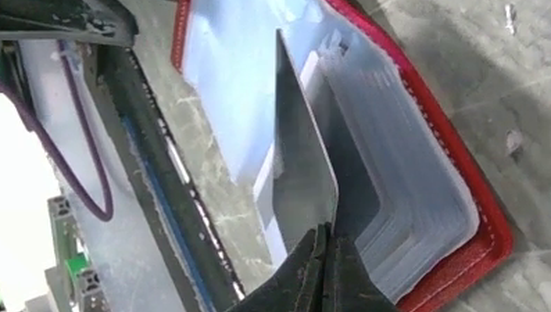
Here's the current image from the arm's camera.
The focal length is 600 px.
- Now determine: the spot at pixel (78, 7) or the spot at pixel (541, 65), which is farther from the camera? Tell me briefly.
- The spot at pixel (78, 7), I'd say.
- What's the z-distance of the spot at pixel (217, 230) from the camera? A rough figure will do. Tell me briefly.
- Close to 0.35 metres.
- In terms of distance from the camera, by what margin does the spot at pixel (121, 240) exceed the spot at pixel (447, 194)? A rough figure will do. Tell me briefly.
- It's 0.46 metres deeper.
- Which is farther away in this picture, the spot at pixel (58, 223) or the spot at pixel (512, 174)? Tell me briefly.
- The spot at pixel (58, 223) is further.
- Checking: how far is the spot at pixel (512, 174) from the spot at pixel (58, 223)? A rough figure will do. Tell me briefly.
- The distance is about 0.86 metres.
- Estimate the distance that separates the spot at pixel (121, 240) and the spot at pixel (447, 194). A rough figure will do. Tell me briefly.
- approx 0.50 metres
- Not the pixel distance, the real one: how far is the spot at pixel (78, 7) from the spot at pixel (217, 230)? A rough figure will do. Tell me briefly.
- About 0.16 metres, straight-line.
